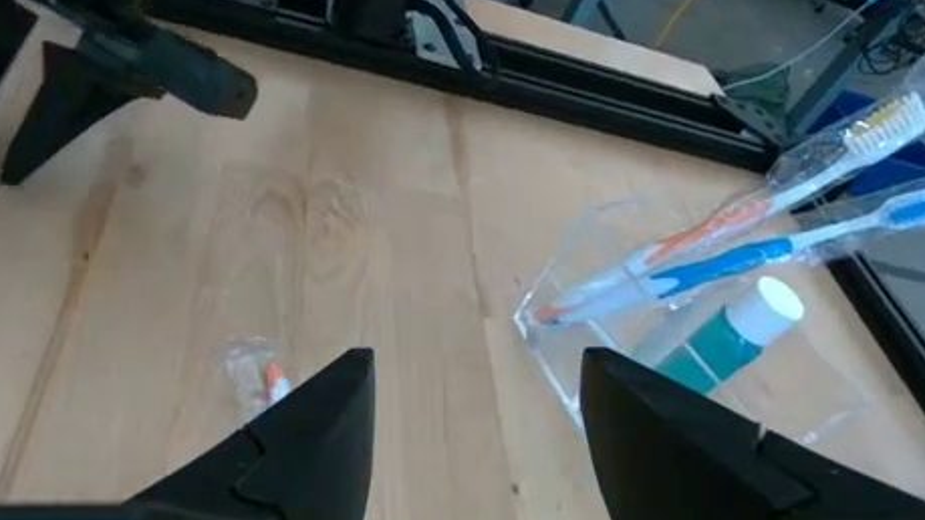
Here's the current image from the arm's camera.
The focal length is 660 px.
The gripper's remaining advance to be level with the blue-and-white toothbrush seen at x=923, y=206 is 153 mm.
Taken left-right from the claw, the blue-and-white toothbrush seen at x=923, y=206 is located 191 mm to the right.
